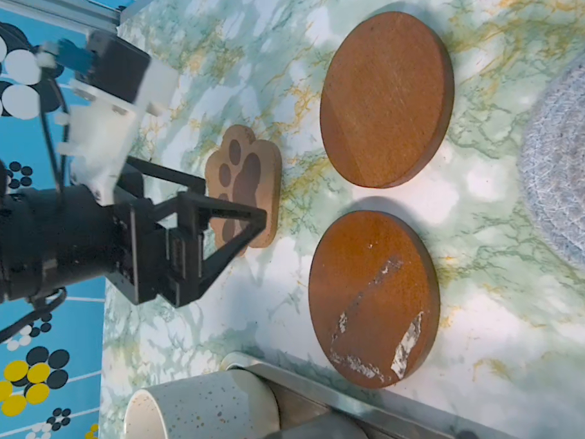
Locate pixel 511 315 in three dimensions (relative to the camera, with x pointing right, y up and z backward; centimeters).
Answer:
(11.8, -4.8, -21.6)

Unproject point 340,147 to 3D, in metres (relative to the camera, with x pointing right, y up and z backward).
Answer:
(0.037, 0.049, -0.307)

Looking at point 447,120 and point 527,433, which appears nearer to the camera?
point 527,433

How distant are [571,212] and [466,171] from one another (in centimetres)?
6.4

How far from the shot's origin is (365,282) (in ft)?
0.933

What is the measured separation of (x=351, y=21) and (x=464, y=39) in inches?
4.04

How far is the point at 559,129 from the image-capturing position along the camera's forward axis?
0.630 feet

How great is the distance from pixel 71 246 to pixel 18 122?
0.535m

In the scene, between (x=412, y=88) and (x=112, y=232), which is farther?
(x=112, y=232)

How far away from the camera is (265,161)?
0.381m

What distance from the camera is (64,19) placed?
2.408ft

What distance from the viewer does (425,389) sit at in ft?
0.851

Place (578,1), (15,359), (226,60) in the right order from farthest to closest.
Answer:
(15,359)
(226,60)
(578,1)

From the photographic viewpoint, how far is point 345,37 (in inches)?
12.63

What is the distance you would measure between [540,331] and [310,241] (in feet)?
0.601

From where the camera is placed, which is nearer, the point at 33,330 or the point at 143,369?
the point at 143,369

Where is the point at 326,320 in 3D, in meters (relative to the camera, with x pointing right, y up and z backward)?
(0.028, -0.068, -0.313)

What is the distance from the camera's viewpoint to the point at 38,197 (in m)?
0.281

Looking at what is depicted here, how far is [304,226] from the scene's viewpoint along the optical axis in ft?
1.155

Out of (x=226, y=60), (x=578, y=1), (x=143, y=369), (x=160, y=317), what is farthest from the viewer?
(x=143, y=369)

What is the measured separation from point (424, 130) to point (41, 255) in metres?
0.230

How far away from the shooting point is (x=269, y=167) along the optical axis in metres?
0.376

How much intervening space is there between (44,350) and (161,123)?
0.410m
